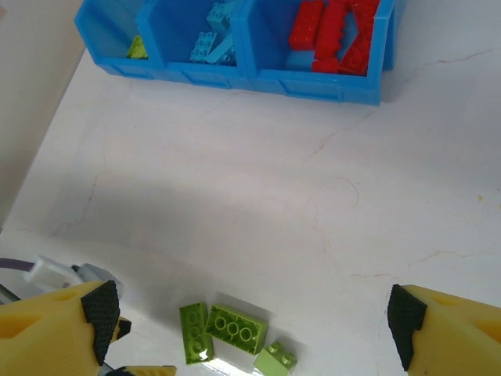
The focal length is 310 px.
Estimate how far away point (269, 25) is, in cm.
36.2
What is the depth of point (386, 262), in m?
0.306
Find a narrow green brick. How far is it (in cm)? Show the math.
Pixel: (228, 325)
Endpoints: (209, 317), (263, 340)
Size in the image = √((263 - 209)² + (340 - 317)²) = 59 px
True size ≈ 6.6 cm
Distance = focal length × true size / size in the image = 310 × 6.6 / 59 = 34.7 cm
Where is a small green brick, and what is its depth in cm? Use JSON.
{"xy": [274, 362], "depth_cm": 29.3}
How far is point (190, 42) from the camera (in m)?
0.465
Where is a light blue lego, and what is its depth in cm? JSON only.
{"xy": [207, 41], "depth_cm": 46.1}
